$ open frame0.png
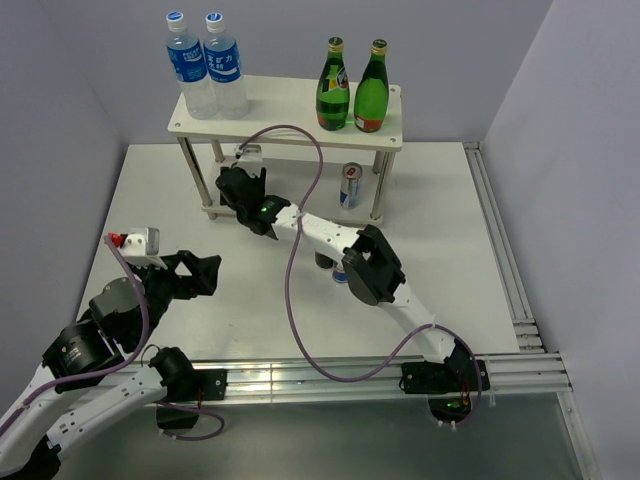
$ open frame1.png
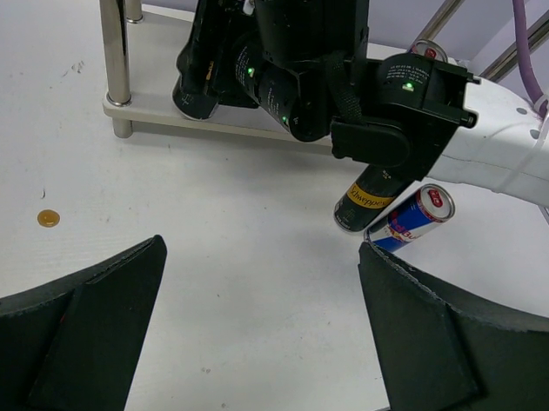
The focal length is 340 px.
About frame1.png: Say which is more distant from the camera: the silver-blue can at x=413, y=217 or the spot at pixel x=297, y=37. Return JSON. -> {"value": "silver-blue can at x=413, y=217"}
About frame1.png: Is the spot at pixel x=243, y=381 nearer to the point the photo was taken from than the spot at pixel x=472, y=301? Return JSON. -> {"value": false}
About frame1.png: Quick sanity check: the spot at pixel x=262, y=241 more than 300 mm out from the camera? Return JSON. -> {"value": true}
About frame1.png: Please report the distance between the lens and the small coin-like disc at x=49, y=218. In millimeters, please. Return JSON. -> {"value_mm": 397}
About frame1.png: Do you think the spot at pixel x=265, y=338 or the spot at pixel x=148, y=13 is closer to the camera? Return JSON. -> {"value": "spot at pixel x=265, y=338"}
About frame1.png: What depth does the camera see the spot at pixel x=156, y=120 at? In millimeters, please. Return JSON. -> {"value_mm": 437}
